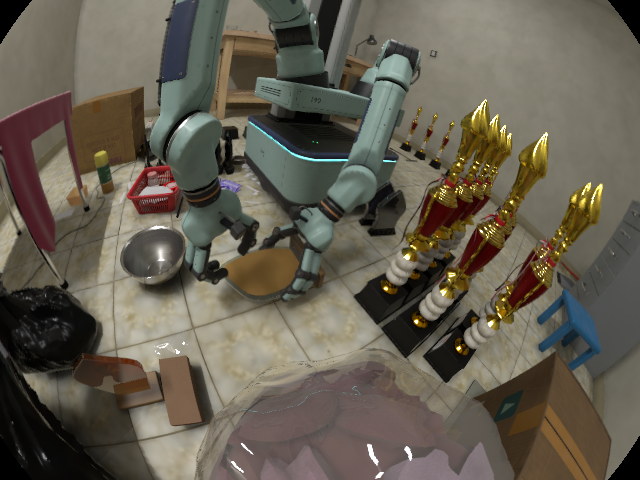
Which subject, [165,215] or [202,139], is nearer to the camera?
[202,139]

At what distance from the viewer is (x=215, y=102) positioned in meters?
1.952

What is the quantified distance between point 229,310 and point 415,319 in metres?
0.422

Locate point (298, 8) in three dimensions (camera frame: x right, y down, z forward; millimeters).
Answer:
(-51, -551, 333)

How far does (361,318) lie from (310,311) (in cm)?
12.9

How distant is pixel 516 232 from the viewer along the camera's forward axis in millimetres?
1350

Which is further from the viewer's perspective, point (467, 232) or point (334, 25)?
point (467, 232)

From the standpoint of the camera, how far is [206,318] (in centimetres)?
43.6

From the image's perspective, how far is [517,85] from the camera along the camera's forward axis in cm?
117.1

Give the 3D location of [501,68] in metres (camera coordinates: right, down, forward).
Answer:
(1.765, -1.668, 1.221)

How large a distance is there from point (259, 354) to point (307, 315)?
0.486 ft

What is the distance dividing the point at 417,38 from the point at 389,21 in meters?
0.593

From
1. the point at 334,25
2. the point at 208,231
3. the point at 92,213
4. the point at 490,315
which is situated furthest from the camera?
the point at 334,25

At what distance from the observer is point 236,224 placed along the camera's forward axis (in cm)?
31.2

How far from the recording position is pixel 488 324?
34.7cm

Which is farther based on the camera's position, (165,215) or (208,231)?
(165,215)

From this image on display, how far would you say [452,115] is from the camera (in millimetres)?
1876

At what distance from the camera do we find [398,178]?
1384 mm

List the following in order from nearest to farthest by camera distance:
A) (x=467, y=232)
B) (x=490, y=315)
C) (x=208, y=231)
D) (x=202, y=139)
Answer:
1. (x=202, y=139)
2. (x=208, y=231)
3. (x=490, y=315)
4. (x=467, y=232)

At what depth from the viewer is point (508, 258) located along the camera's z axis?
38.26 inches

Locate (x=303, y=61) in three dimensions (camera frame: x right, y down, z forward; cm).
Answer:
(-4.7, -51.0, 50.4)

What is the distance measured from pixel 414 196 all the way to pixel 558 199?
1593 millimetres

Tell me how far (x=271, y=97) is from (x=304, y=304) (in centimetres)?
62.5
